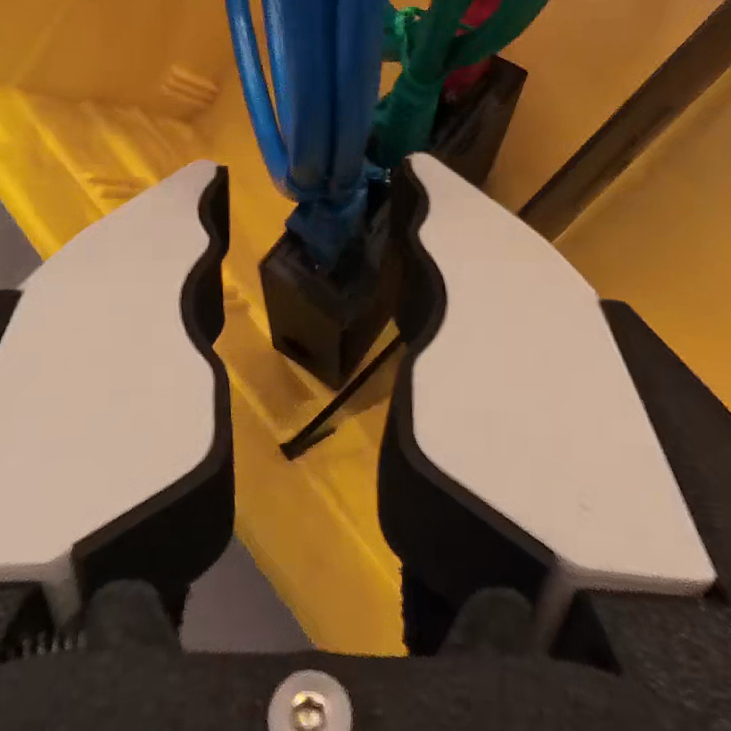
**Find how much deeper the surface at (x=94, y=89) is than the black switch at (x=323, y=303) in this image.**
6.5 cm

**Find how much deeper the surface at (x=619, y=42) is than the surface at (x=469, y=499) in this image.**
12.8 cm

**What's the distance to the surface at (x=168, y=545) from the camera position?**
7.4 cm

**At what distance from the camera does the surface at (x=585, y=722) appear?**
5.7 cm

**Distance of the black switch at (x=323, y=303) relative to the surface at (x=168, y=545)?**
9.1 cm

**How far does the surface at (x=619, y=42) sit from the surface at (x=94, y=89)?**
16.8 cm

